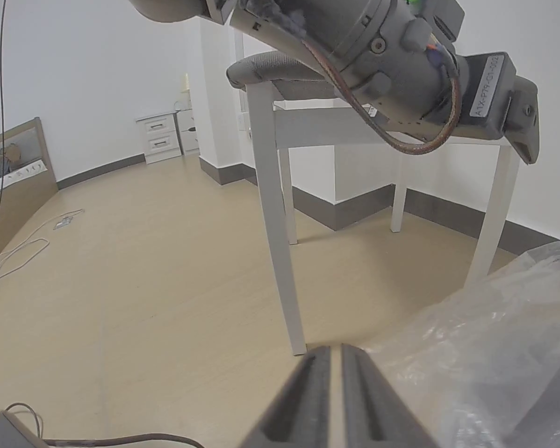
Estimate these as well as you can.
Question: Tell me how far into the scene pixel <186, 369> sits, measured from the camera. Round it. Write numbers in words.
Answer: Forty centimetres.

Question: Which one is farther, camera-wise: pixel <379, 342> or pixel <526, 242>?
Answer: Pixel <526, 242>.

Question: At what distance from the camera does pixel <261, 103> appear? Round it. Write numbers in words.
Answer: Twenty-two centimetres.

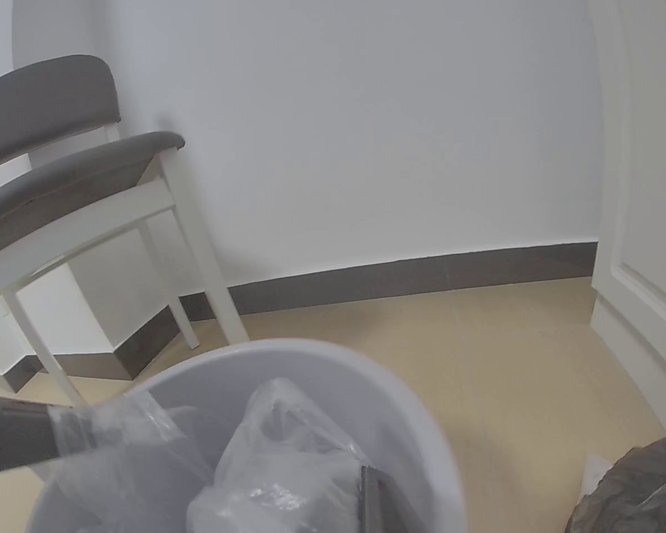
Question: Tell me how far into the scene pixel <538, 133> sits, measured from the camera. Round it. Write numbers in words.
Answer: Fifty-one centimetres.

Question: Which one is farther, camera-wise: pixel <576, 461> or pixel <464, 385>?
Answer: Pixel <464, 385>.

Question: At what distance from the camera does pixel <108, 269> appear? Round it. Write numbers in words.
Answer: Sixty-six centimetres.

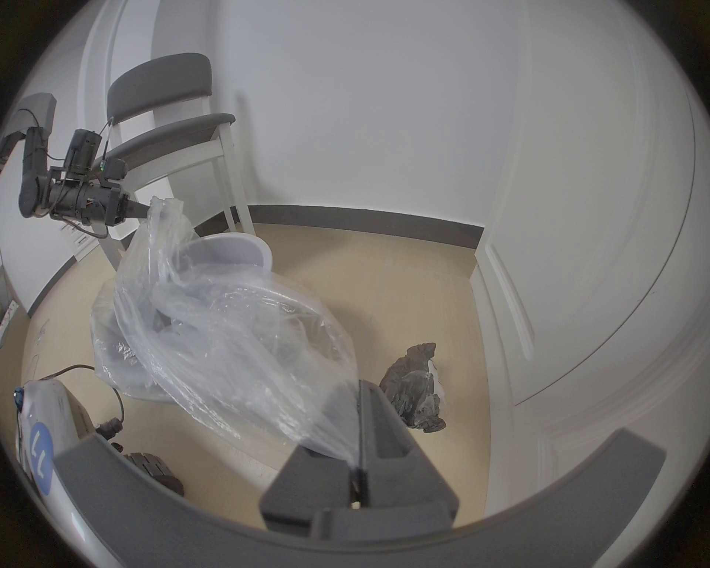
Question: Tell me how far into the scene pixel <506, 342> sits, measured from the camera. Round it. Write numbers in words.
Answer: Twenty-six centimetres.

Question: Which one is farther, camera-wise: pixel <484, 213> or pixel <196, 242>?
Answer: Pixel <484, 213>.

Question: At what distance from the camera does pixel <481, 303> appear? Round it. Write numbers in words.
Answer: Forty-two centimetres.

